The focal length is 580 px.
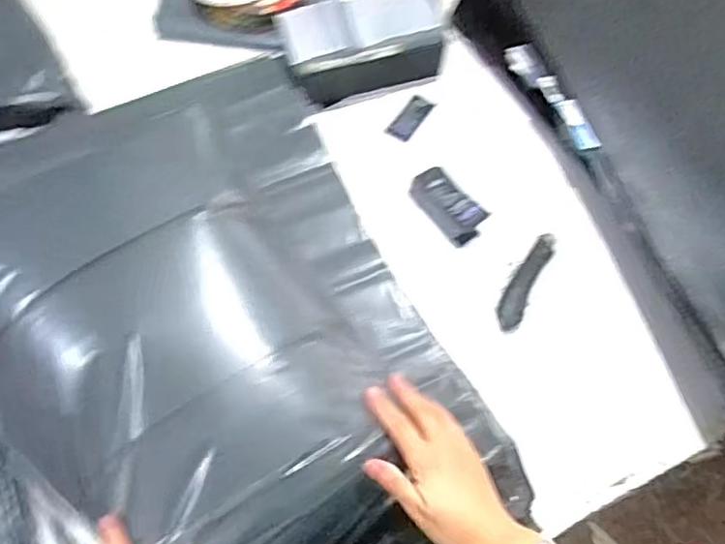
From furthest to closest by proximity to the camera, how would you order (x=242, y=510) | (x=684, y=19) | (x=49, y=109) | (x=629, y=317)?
1. (x=684, y=19)
2. (x=49, y=109)
3. (x=629, y=317)
4. (x=242, y=510)

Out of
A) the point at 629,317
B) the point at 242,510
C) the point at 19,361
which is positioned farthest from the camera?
the point at 629,317

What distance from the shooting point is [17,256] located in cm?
55.1

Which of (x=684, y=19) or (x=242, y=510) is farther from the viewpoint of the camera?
(x=684, y=19)

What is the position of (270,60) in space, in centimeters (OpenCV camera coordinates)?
(-12.1, -27.8, 75.9)

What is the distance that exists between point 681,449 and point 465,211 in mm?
344

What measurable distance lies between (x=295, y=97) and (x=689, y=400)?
592 mm

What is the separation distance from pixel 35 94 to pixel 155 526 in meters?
0.586

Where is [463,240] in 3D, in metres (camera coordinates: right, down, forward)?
(0.123, -0.038, 0.713)

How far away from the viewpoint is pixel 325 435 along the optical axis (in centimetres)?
49.1

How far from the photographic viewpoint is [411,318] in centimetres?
63.1

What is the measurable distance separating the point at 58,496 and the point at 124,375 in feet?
0.451

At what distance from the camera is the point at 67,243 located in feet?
1.895

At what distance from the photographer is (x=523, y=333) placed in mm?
672

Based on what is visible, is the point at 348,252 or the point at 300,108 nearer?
the point at 348,252

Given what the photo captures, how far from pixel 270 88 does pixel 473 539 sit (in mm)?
579

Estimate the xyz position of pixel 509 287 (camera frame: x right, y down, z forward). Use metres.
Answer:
(0.172, 0.018, 0.687)

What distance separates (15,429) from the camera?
0.523 m

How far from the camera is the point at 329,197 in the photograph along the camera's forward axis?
0.702m

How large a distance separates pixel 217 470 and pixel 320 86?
1.696ft

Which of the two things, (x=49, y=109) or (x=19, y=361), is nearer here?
(x=19, y=361)

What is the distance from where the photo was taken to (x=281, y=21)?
0.767m

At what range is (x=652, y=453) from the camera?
2.024 ft
